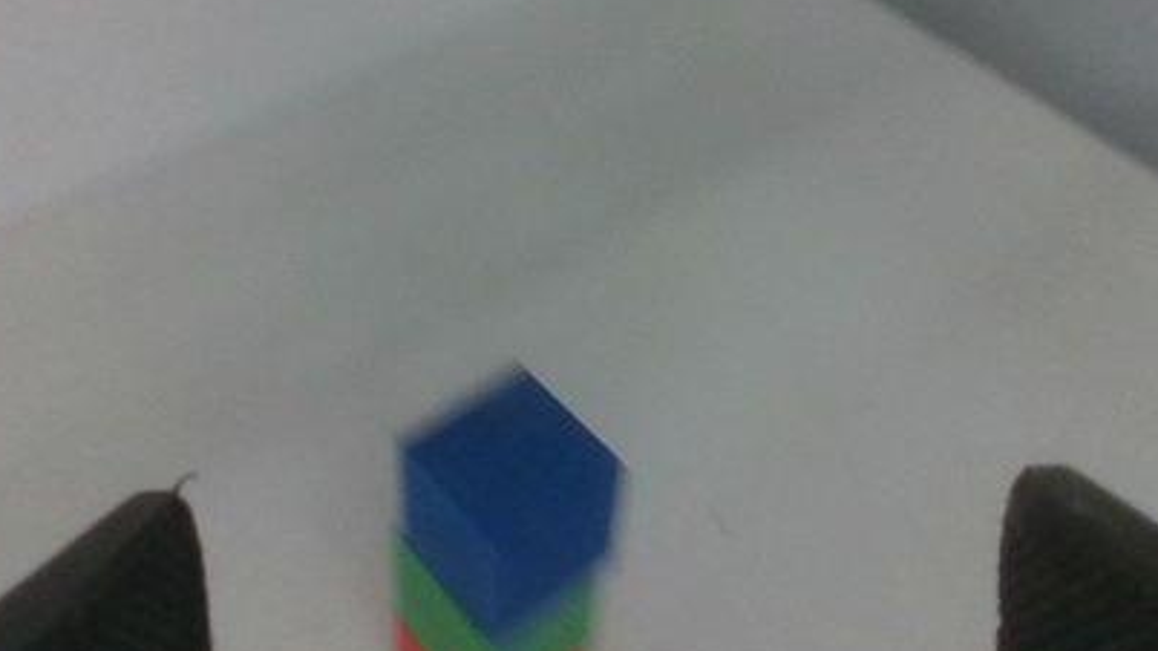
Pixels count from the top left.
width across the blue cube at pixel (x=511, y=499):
7.0 cm
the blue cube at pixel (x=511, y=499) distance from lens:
39.3 cm
